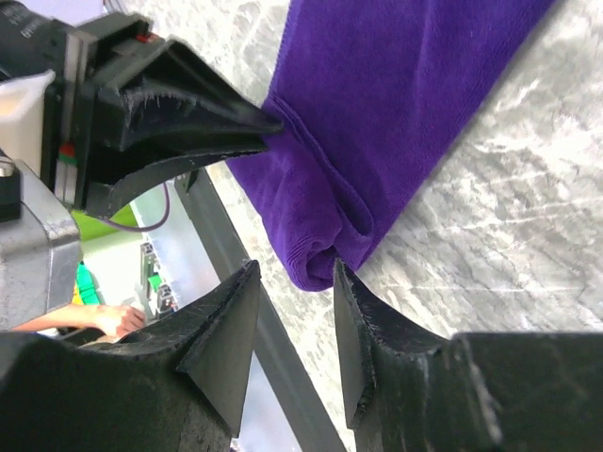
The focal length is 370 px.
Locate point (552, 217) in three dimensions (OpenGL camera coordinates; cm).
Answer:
(10.3, 0.3, -15.4)

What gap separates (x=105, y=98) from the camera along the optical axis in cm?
13.5

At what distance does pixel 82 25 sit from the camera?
0.486 feet

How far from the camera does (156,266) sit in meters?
0.93

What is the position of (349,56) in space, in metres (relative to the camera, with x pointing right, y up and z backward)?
(0.023, 0.097, -0.213)

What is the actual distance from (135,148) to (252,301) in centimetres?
11.0

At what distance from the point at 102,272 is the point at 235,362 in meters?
2.35

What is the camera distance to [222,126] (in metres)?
0.20

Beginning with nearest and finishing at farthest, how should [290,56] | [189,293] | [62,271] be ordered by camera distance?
[62,271]
[290,56]
[189,293]

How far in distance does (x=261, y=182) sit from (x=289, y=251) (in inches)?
2.83

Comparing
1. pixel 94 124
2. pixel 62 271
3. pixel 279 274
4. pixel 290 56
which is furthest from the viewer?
pixel 279 274

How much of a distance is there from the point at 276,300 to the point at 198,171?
0.681 ft

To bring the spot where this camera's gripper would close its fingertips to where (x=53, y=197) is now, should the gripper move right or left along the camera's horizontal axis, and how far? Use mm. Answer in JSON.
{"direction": "left", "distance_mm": 72}

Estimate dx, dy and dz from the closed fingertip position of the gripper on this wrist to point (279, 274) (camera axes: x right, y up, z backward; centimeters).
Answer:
(-2.5, -3.3, -23.4)

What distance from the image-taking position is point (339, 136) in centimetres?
23.7

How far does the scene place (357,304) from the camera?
9.7cm

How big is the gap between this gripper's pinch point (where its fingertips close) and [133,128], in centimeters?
8.7

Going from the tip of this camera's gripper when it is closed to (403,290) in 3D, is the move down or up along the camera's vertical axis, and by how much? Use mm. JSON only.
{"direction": "down", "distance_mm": 24}

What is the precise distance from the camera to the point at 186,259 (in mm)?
667

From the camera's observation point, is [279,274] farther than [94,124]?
Yes

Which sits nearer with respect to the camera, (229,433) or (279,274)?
(229,433)

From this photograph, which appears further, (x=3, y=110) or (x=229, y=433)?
(x=3, y=110)

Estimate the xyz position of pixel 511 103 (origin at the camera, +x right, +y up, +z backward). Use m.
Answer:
(0.085, 0.051, -0.155)

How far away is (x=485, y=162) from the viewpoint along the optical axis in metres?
0.17

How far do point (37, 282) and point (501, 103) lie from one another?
0.613 feet

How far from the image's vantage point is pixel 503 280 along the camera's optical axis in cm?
18.1

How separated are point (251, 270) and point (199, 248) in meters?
0.47
